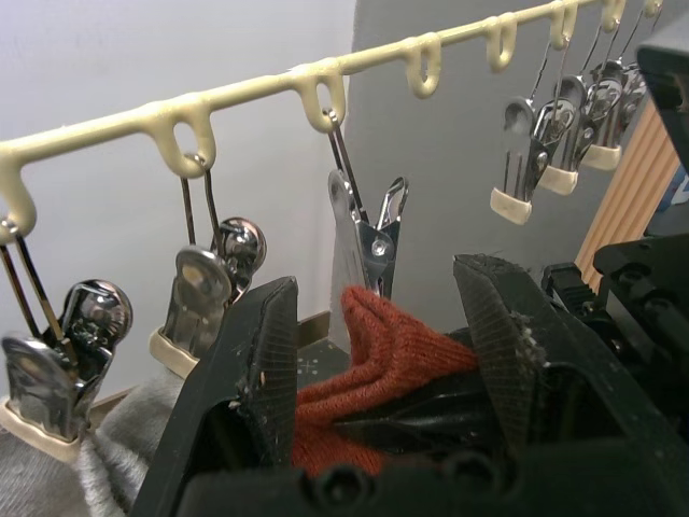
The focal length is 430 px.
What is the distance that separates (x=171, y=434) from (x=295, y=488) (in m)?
0.022

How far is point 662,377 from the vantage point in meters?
0.096

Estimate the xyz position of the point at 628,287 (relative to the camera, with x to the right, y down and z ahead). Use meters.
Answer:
(0.070, 0.007, 0.105)

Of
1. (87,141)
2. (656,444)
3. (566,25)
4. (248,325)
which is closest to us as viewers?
(656,444)

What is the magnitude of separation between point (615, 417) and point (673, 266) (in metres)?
0.062

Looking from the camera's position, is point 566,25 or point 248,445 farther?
point 566,25

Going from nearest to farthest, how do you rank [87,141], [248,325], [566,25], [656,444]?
[656,444], [248,325], [87,141], [566,25]

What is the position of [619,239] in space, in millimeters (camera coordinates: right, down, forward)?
(266, -17, 414)

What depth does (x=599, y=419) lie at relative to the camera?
0.207ft

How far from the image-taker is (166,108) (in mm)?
119

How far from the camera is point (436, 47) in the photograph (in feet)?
0.530

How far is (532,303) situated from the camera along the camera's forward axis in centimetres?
7.6

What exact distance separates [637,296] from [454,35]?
4.60 inches

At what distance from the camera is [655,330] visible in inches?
3.81

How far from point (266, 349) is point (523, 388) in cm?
4.5

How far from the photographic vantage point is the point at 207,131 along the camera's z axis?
0.130 m

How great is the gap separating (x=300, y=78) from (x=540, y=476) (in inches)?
5.11

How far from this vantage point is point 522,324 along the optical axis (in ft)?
0.233

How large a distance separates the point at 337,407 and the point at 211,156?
85 mm

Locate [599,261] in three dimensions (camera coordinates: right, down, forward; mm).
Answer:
(66, 1, 112)

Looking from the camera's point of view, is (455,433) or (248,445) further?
(455,433)

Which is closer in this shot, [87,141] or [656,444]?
[656,444]

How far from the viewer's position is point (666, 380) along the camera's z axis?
0.096m
